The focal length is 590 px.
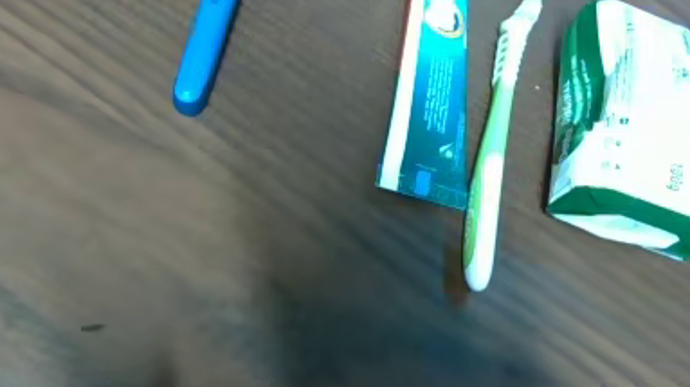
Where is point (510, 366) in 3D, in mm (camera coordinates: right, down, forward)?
(53, 56, 186)

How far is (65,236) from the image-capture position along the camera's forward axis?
171mm

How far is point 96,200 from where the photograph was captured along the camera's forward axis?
0.178 metres

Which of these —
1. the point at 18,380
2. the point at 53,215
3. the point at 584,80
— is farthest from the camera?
the point at 584,80

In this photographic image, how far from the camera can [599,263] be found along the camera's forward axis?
0.693 feet

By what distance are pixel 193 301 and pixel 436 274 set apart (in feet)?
0.260

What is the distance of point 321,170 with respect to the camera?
20.1 cm

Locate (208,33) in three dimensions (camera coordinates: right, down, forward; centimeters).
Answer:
(-4.7, -5.5, 20.5)

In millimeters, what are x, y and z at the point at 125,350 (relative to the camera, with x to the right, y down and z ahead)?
(-63, 45, 161)

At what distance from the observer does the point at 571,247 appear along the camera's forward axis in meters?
0.211

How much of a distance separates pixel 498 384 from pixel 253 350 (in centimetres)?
7.8

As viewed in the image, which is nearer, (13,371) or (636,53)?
(13,371)

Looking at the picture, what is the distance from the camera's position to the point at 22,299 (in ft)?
0.525

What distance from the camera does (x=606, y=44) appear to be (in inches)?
8.67

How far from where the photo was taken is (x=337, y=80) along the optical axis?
0.219 meters

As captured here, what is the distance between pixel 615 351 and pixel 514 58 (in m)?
0.115

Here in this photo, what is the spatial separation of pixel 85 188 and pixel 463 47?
0.141 m

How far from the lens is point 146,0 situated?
214 mm

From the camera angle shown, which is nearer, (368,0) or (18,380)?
(18,380)

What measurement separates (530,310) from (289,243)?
8.4cm

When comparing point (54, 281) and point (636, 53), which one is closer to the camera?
point (54, 281)

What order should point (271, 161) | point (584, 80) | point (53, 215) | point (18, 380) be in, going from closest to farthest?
1. point (18, 380)
2. point (53, 215)
3. point (271, 161)
4. point (584, 80)

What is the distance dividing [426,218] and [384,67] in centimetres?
6.2
